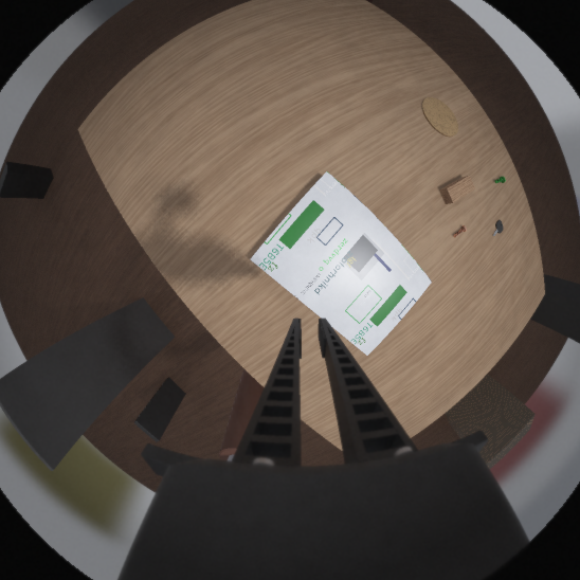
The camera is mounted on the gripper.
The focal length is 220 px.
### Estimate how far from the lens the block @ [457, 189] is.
10.2 inches.

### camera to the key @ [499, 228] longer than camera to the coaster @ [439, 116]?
Yes.

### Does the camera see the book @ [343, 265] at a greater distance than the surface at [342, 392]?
Yes.

